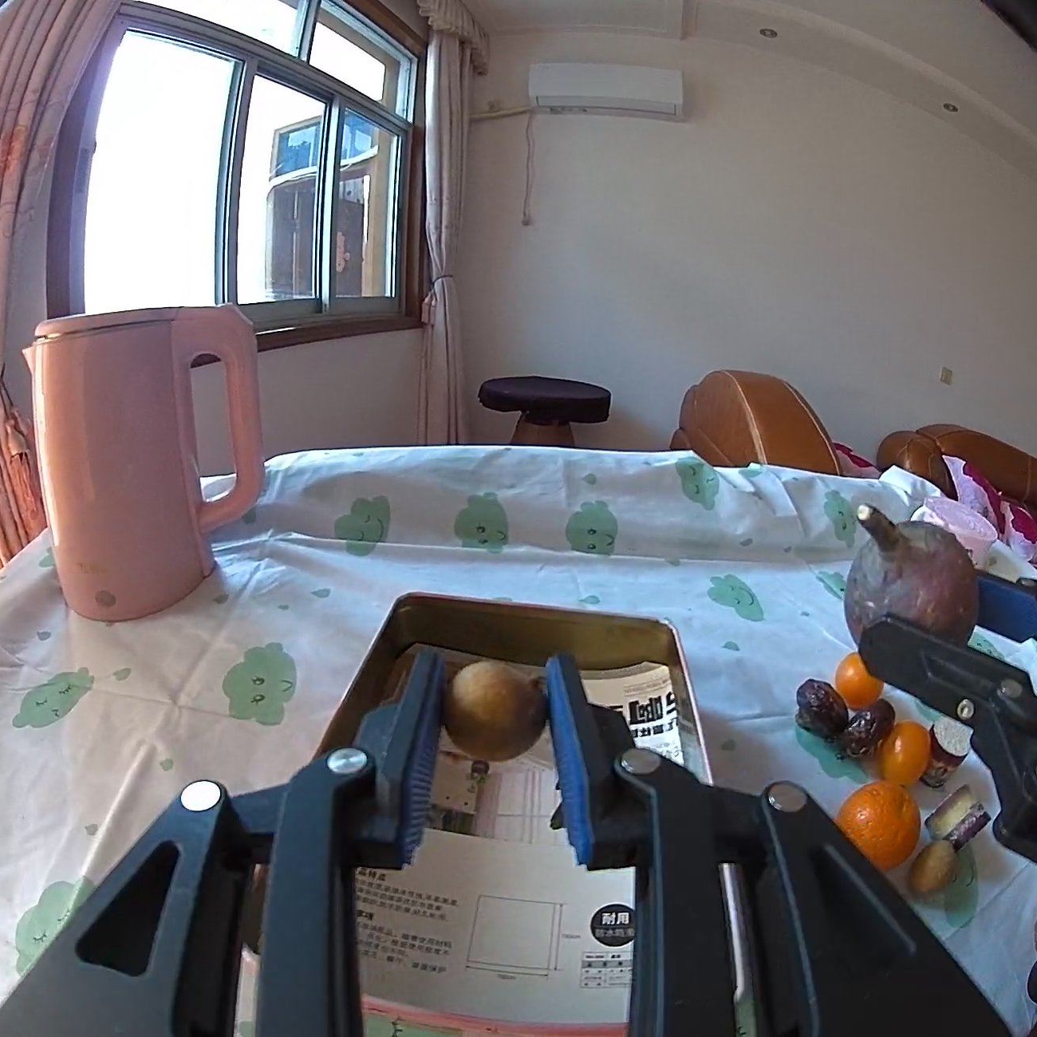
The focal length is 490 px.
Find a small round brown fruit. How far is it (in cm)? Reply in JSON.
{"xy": [492, 707], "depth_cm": 10.4}
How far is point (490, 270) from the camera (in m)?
2.268
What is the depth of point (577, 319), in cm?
229.0
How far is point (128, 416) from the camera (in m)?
0.246
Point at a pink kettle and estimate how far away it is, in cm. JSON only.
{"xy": [129, 516], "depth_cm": 26.7}
